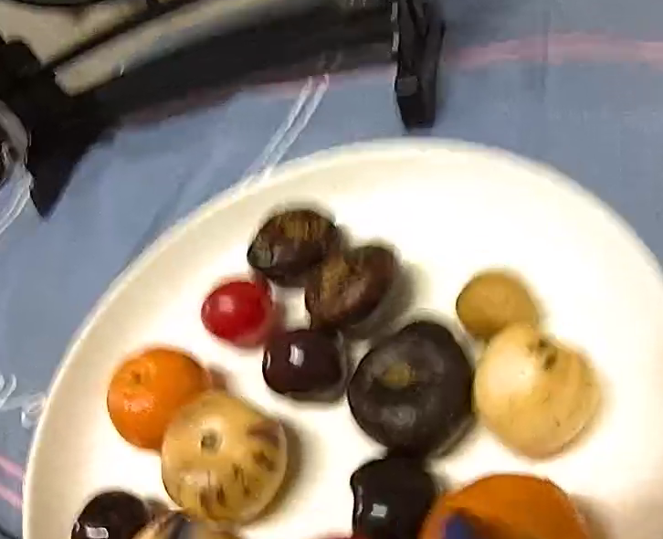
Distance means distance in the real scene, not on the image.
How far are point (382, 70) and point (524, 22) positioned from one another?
10.7cm

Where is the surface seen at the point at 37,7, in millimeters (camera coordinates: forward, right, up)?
(376, -230, 224)

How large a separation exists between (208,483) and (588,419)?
122 millimetres

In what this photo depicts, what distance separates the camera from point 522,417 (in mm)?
148

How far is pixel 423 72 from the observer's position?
32.4 cm

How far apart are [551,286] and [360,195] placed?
99mm

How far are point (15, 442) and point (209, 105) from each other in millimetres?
298

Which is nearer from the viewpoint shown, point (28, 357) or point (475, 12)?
point (28, 357)

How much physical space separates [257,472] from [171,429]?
0.120ft

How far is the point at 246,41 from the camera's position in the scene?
38.6cm

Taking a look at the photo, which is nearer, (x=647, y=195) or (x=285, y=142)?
(x=647, y=195)

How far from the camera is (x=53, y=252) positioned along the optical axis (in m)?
0.389

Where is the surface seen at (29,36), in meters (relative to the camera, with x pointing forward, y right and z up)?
(1.289, -0.802, 0.677)

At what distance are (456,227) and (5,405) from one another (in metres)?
0.273

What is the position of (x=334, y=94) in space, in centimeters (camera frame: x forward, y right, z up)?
(38.4, 0.2, 12.4)

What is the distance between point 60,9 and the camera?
37.8 cm

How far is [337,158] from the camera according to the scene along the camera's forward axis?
263mm

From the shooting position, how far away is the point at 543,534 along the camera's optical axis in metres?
0.115

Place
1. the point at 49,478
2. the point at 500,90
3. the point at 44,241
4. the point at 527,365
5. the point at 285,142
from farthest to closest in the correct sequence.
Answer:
the point at 44,241 → the point at 285,142 → the point at 500,90 → the point at 49,478 → the point at 527,365

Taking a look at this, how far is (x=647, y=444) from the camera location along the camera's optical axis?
13.8 centimetres

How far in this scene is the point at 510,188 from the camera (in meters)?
0.216

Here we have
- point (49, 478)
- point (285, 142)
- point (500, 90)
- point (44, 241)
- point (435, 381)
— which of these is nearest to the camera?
point (435, 381)
